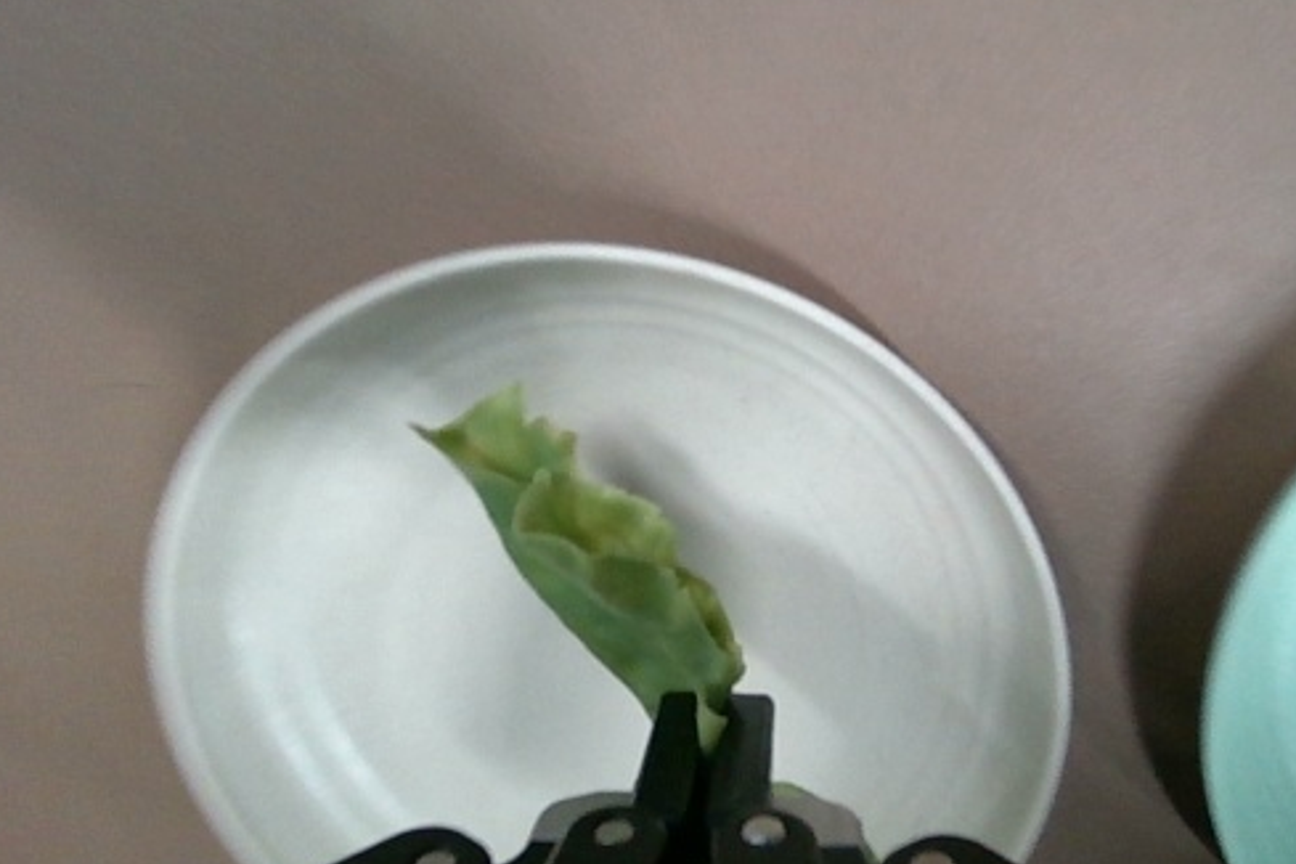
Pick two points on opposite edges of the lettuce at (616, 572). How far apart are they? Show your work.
Real span ≈ 5.7 cm
Endpoints: (468, 411), (728, 694)
Apparent span = √((728 − 468)² + (694 − 411)²) = 384 px
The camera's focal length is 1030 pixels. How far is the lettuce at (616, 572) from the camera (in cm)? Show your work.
Distance from the camera = focal length × real span ÷ apparent span = 1030 × 5.7 ÷ 384 = 15.3 cm
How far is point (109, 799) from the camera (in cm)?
27.4
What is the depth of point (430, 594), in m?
0.238
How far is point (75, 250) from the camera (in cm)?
22.9
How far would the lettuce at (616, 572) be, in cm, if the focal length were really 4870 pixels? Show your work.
Distance from the camera = focal length × real span ÷ apparent span = 4870 × 5.7 ÷ 384 = 72.3 cm
